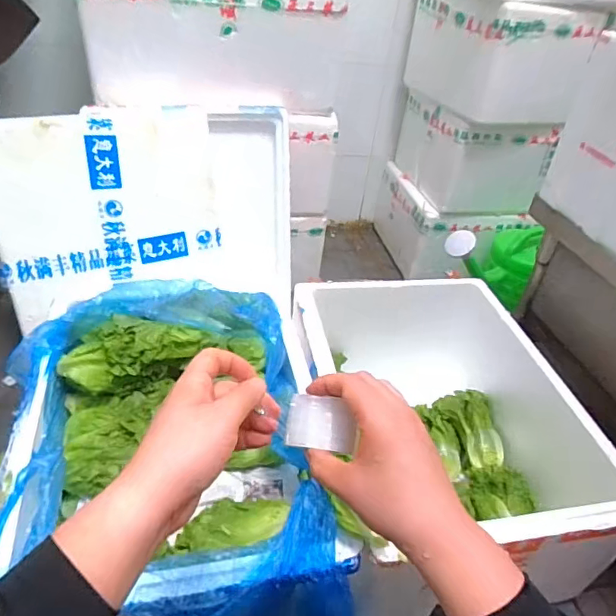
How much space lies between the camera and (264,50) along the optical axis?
1.09 meters

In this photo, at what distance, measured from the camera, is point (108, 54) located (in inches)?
40.71

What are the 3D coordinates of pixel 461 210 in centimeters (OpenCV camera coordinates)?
(46.4, -29.5, 151.4)

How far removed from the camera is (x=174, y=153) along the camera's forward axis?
1058 millimetres

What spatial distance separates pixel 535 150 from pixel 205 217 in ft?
3.07

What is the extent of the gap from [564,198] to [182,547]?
0.88 meters

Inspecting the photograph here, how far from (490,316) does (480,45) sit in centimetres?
66.4

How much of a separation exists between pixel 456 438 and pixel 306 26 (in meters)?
0.95

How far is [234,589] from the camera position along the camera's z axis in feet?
1.96

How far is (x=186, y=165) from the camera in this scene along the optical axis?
1.08m

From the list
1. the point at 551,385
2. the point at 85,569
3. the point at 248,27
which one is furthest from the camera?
the point at 248,27

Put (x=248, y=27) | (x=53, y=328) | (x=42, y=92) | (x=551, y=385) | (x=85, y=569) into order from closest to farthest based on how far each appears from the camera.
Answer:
(x=85, y=569) < (x=53, y=328) < (x=551, y=385) < (x=248, y=27) < (x=42, y=92)

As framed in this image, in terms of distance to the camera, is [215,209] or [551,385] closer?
[551,385]

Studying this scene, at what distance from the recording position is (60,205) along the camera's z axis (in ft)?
3.29

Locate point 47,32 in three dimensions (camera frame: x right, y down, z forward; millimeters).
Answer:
(-706, -748, 1359)

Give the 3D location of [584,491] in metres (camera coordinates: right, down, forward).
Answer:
(0.475, 0.315, 0.861)

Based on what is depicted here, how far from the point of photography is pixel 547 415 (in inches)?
37.80

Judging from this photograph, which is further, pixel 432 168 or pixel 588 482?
pixel 432 168

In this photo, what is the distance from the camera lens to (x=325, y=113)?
4.024ft

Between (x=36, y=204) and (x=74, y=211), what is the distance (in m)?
0.07

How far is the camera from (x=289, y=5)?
1053mm

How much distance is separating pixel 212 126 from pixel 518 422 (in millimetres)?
903

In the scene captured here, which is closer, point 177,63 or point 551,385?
point 551,385
